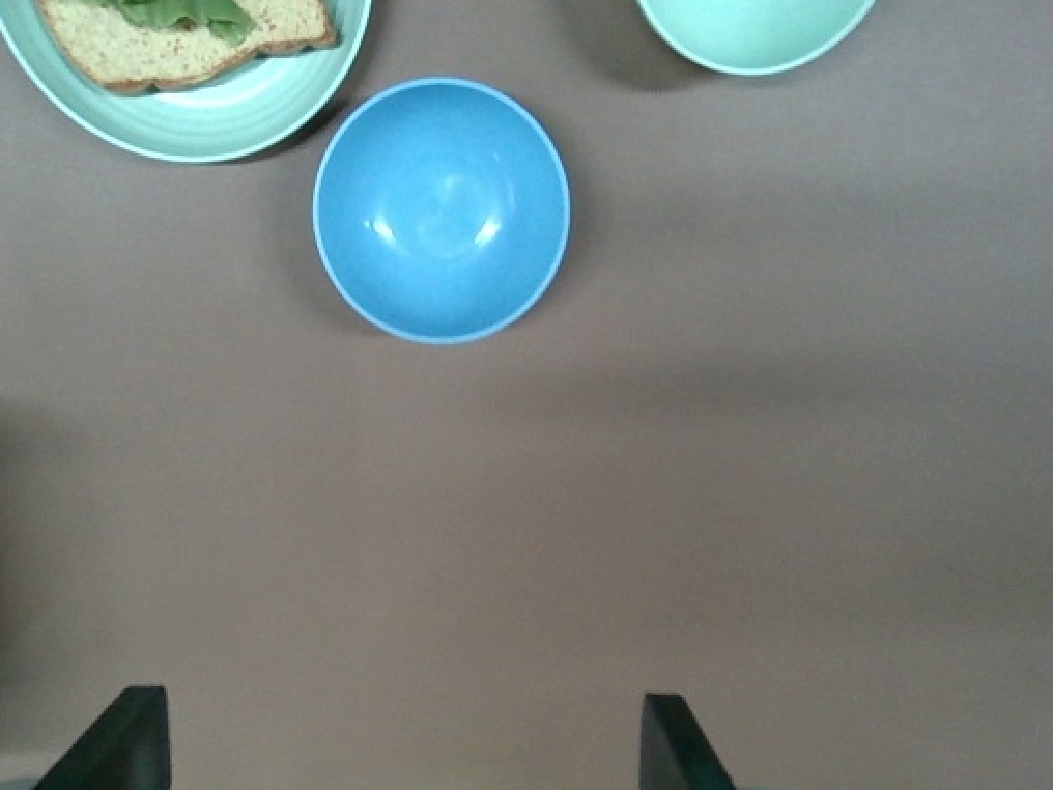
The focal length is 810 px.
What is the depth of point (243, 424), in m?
0.511
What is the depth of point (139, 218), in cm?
46.8
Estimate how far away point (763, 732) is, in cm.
60.7
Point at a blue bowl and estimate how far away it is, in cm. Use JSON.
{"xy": [442, 189], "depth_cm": 45.4}
